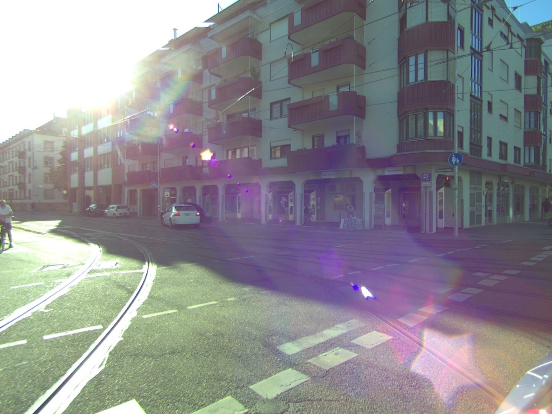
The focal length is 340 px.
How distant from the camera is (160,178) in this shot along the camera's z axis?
34.0m

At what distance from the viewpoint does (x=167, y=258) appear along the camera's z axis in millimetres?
9371

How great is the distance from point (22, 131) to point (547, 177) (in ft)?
288

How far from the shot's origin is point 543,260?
8975 millimetres

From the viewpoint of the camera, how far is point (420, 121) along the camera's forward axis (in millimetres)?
17435

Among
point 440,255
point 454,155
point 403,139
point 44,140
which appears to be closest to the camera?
point 440,255

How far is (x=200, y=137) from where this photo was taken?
29805 millimetres

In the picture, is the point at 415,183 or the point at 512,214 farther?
the point at 512,214

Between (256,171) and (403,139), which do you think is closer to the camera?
(403,139)

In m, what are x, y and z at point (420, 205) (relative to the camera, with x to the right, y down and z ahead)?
(8.89, -0.12, 21.49)

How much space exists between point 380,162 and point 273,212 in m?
12.9

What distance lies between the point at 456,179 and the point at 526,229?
4.21 meters

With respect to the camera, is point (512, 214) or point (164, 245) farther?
point (512, 214)

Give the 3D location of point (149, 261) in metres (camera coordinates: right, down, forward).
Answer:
(-3.42, 1.41, 9.14)

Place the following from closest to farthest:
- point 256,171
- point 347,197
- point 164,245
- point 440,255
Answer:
point 440,255 → point 164,245 → point 256,171 → point 347,197

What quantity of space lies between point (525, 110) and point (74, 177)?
56068 mm

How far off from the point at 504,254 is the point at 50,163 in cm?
7910

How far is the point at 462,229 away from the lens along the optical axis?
18841 millimetres

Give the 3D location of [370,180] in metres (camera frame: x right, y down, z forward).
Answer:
(5.37, -1.46, 19.71)

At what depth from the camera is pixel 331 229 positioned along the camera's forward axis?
64.6 ft

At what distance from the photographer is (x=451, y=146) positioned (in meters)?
16.6

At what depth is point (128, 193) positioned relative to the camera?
133 ft

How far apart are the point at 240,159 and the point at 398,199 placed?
36.4 ft
